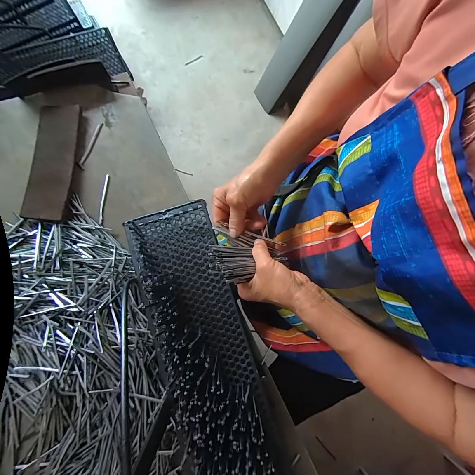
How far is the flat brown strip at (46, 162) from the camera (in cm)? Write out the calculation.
Edges: (64, 105), (40, 220)
Physical size: about 24.1 cm
Apparent size = sqrt((64 - 40)^2 + (220 - 105)^2) = 117 px
Focal length: about 230 px
Distance = focal length * physical size / apparent size = 230 * 24.1 / 117 = 47.4 cm
